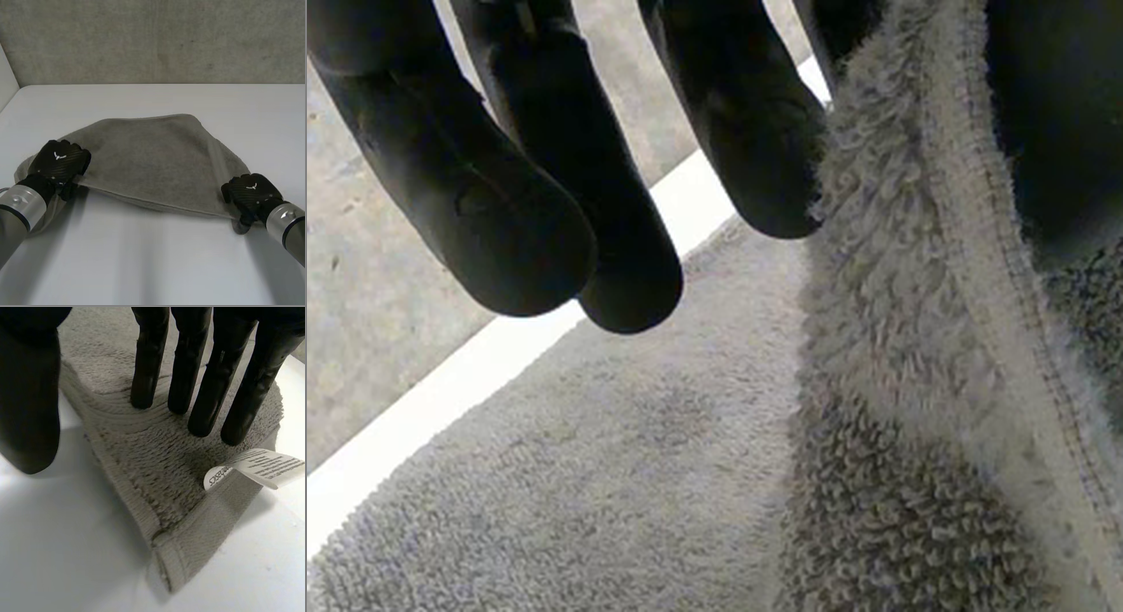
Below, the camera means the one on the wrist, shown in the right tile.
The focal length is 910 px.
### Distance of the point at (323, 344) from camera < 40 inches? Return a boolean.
true

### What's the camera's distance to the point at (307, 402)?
Close to 25.3 inches.

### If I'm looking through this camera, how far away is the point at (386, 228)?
It's about 25.7 inches away.

